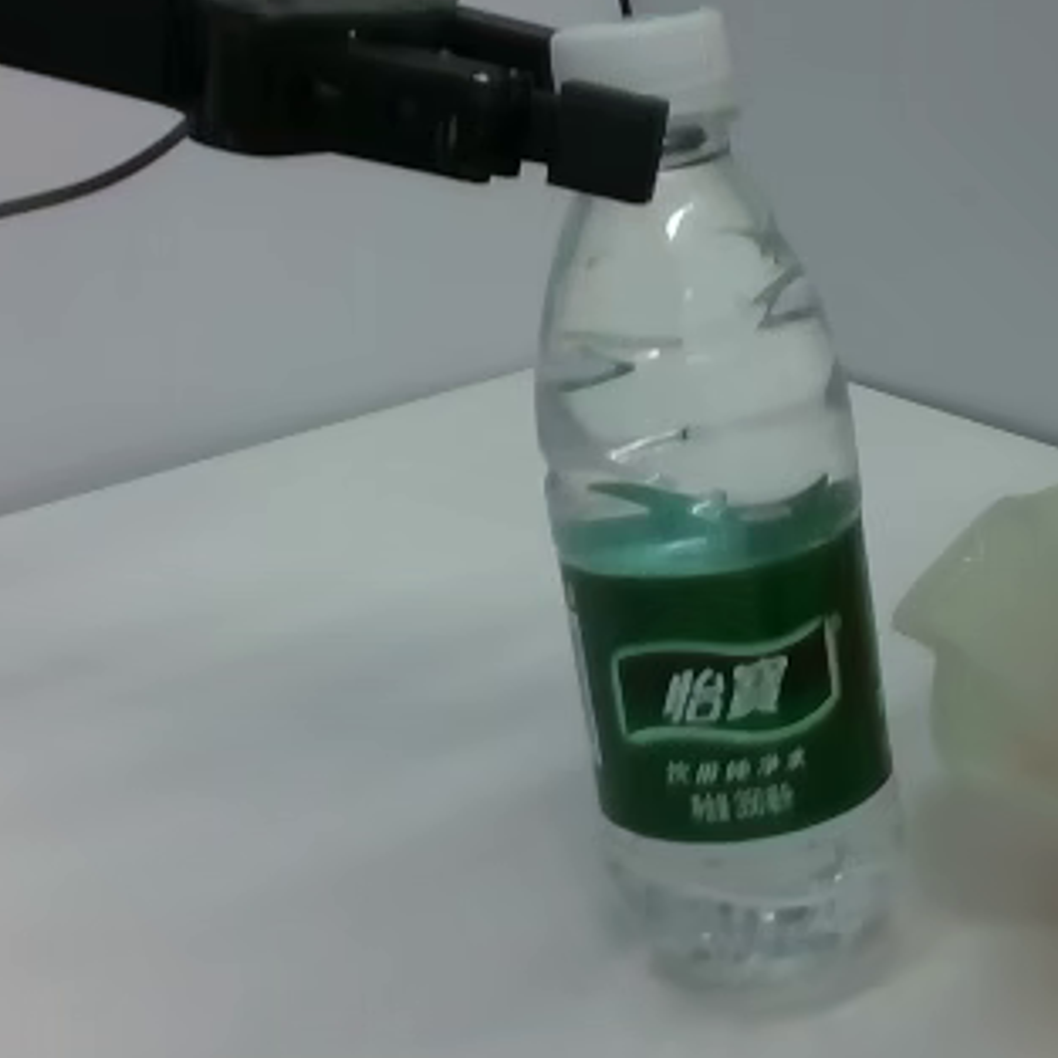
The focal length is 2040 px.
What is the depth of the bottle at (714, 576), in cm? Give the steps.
Physical size ~ 18.2 cm
Edges: (643, 23), (768, 985)
Size in the image = sqrt((768 - 643)**2 + (985 - 23)**2) = 970 px
Depth = focal length * physical size / size in the image = 2040 * 18.2 / 970 = 38.3 cm
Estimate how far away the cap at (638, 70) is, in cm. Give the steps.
Physical size ~ 3.1 cm
Edges: (560, 80), (731, 60)
Size in the image = sqrt((731 - 560)**2 + (80 - 60)**2) = 172 px
Depth = focal length * physical size / size in the image = 2040 * 3.1 / 172 = 36.8 cm
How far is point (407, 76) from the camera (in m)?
0.354
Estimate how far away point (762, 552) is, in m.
0.369
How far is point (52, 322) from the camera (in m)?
0.805
